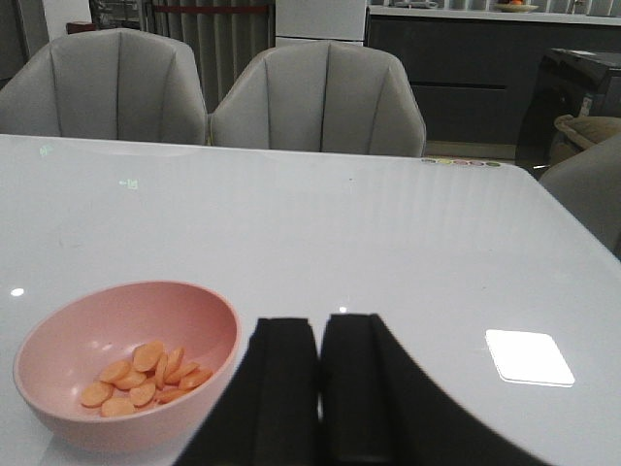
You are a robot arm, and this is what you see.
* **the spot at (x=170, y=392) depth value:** 33.5 cm
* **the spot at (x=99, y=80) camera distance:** 113.9 cm
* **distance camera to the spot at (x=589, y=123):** 146.8 cm
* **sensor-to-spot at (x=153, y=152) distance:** 82.9 cm
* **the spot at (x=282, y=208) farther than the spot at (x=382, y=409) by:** 55.8 cm
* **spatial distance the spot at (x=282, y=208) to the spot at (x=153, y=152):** 31.5 cm
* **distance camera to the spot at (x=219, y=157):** 82.1 cm
